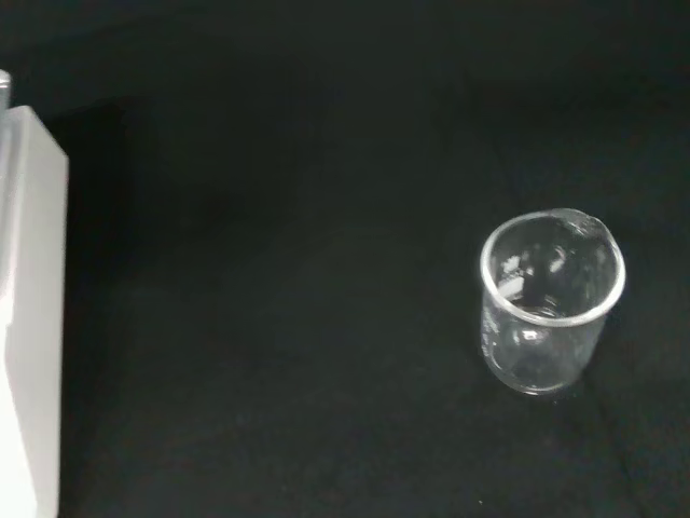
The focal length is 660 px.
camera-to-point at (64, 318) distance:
365 mm.
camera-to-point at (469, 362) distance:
319 mm.
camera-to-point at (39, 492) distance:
291 mm.
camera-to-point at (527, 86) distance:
415 mm.
